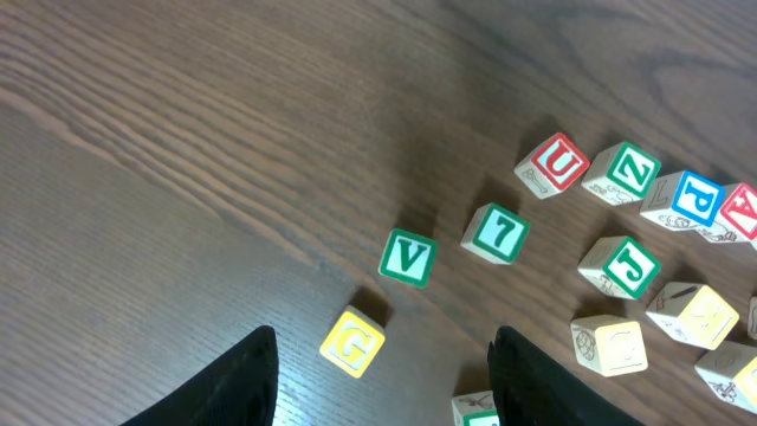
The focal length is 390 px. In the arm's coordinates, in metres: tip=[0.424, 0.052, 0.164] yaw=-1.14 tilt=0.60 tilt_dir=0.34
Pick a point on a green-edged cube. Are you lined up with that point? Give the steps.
Green-edged cube: pixel (408, 258)
Spot straight below the gripper: (363, 298)
Offset right in the picture ≈ 0.026 m
Offset up in the picture ≈ 0.026 m
Picture right, in the arm's axes = (cos(yaw), sin(yaw)) = (cos(-1.14), sin(-1.14)) = (0.418, -0.909)
Picture up, in the arm's axes = (-sin(yaw), cos(yaw)) = (0.909, 0.418)
Move = offset right × picture right + offset up × picture up = 0.026 × (0.418, -0.909) + 0.026 × (0.909, 0.418) = (0.035, -0.013) m
Target = tip + move = (0.424, 0.052) + (0.035, -0.013) = (0.459, 0.039) m
Length of the move = √(0.035² + (-0.013)²) = 0.037 m
Lined up (within 0.02 m)? 0.037 ≥ 0.02, so no
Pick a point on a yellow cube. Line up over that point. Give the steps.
Yellow cube: pixel (353, 342)
Spot straight below the gripper: (363, 298)
Offset right in the picture ≈ -0.007 m
Offset up in the picture ≈ -0.024 m
Picture right, in the arm's axes = (cos(yaw), sin(yaw)) = (cos(-1.14), sin(-1.14)) = (0.418, -0.909)
Picture up, in the arm's axes = (-sin(yaw), cos(yaw)) = (0.909, 0.418)
Move = offset right × picture right + offset up × picture up = -0.007 × (0.418, -0.909) + (-0.024) × (0.909, 0.418) = (-0.025, -0.004) m
Target = tip + move = (0.424, 0.052) + (-0.025, -0.004) = (0.399, 0.048) m
Length of the move = √((-0.025)² + (-0.004)²) = 0.025 m
Lined up already (within 0.02 m)? 0.025 ≥ 0.02, so no
